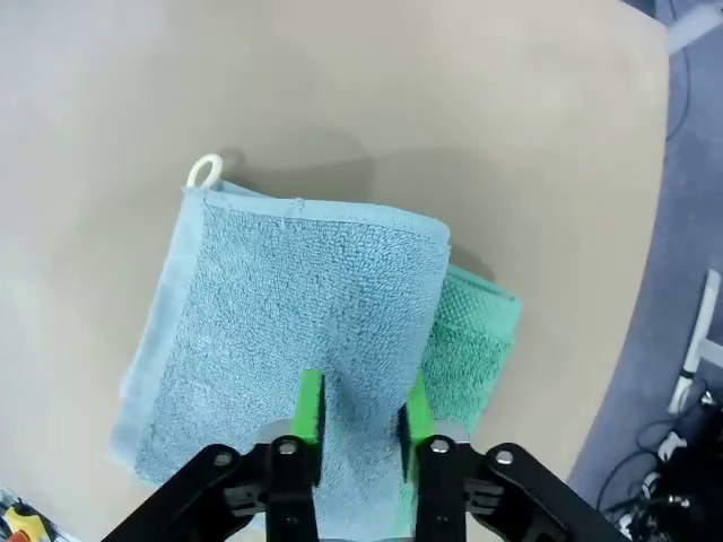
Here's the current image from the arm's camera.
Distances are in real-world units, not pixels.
The straight-line distance between the spot at (566, 238) and the spot at (616, 375) is 115.2 centimeters.
Of the spot at (616, 375) and the spot at (499, 408), the more remote from the camera is the spot at (616, 375).
The range from the camera to the spot at (372, 315) is 15.0 centimeters.
In the real scene, the spot at (477, 69) and the spot at (206, 383) are separated by 22.6 centimeters, point to point.
